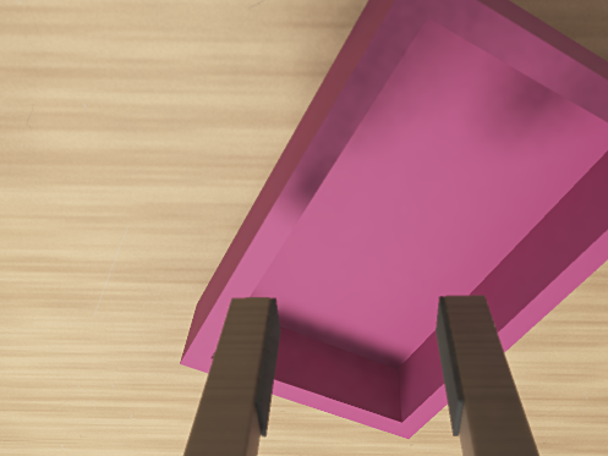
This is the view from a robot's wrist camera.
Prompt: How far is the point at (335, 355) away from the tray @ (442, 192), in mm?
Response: 65 mm

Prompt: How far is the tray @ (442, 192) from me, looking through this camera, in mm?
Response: 141 mm

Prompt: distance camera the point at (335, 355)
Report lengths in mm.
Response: 177 mm

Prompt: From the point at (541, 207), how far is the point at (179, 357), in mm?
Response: 123 mm

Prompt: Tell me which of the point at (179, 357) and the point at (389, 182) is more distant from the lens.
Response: the point at (179, 357)

